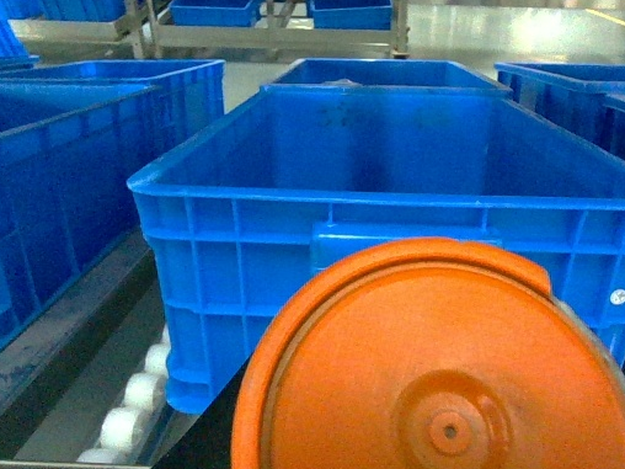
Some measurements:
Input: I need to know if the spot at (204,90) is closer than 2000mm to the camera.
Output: Yes.
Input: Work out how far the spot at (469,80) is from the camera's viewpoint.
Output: 858mm.
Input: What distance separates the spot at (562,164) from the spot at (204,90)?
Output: 741mm.
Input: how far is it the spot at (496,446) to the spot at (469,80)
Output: 881mm.
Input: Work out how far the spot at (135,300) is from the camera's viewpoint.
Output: 500mm.
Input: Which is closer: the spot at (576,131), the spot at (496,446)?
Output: The spot at (496,446).
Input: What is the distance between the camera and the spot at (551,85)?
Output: 767mm.
